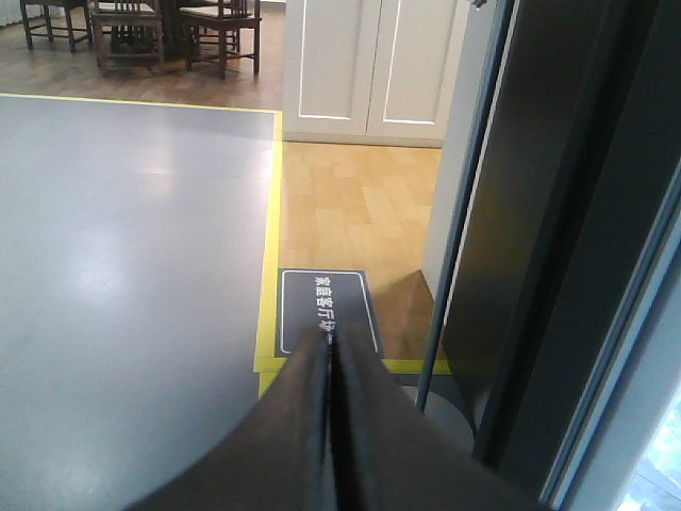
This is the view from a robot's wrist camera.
Q1. How far off is the grey floor at pixel (129, 267) from whoever took this picture? A rough figure will do. Don't use digits.
A1. one hundred eighty-two centimetres

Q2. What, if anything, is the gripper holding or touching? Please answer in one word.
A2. Nothing

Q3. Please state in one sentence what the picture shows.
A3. The picture shows an interior with grey and wood-look flooring divided by yellow lines, with white cabinet doors and dark wooden chairs in the background and a tall dark structure on the right.

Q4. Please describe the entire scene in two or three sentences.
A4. The photo shows an indoor space with a smooth grey floor area bordered by yellow lines, next to a section of wood-look flooring that bears a dark label with Chinese characters. White cabinet doors and dark wooden chairs stand in the background, and a tall dark panel-like structure rises on the right. A dark, blurred object extends into the view from the bottom edge.

